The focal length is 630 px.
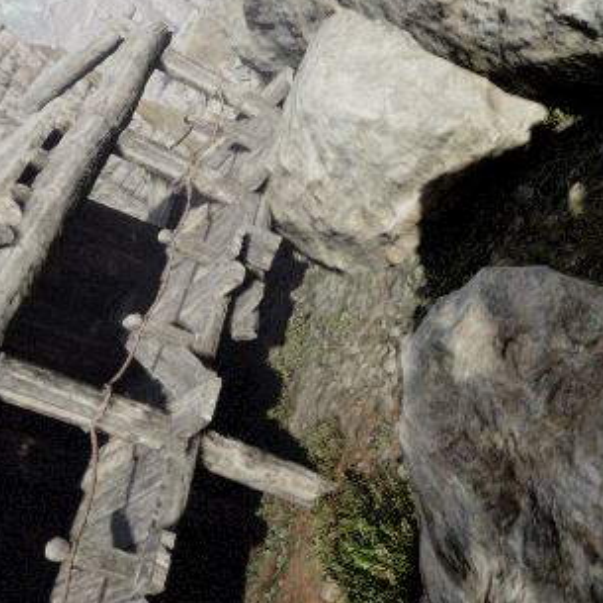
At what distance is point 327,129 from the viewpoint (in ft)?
26.0

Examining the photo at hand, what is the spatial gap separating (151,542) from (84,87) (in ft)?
44.0

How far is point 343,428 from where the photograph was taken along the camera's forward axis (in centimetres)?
813

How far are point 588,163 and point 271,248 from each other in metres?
4.12

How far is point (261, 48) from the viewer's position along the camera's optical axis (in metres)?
11.3

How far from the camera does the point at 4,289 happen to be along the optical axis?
6.91 m

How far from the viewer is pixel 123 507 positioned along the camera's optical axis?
691cm

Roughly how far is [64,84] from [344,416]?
7.50m

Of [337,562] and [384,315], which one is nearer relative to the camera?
[337,562]

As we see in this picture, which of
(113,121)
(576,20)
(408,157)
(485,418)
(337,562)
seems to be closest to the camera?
(485,418)

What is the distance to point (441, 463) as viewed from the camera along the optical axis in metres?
2.84

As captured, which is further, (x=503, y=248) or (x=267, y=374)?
(x=267, y=374)

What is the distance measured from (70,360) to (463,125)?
6.31 meters

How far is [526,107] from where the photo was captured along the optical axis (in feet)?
23.1

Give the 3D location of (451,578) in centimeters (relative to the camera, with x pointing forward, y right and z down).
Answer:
(275, 68, 123)

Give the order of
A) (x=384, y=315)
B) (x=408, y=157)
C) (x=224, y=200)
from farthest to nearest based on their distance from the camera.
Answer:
1. (x=224, y=200)
2. (x=384, y=315)
3. (x=408, y=157)

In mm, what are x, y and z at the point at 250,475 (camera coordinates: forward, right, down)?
(7230, -541, 1963)

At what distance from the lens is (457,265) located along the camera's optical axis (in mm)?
7383

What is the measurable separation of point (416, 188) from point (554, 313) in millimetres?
5366

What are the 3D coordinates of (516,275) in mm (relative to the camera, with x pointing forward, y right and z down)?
(2845, 1010, -119)

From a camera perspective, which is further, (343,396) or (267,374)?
(267,374)

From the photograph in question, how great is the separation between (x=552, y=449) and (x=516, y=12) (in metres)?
5.30

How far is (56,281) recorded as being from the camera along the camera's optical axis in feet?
40.6
